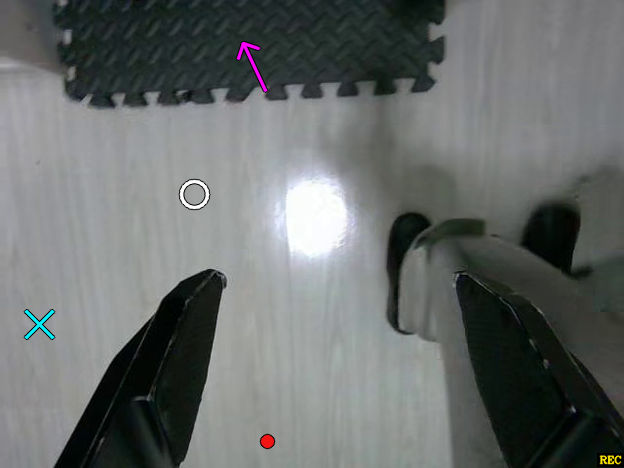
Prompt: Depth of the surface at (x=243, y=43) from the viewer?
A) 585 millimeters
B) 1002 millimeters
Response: A

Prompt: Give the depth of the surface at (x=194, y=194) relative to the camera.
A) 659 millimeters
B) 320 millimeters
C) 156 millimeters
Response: A

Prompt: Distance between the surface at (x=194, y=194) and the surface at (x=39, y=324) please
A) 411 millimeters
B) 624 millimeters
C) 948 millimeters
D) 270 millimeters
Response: A

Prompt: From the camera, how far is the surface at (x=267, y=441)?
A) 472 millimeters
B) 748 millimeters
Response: B

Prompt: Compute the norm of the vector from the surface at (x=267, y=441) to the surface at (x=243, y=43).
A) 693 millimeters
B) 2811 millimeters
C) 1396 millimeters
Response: A

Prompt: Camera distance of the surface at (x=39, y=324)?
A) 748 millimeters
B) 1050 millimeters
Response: A

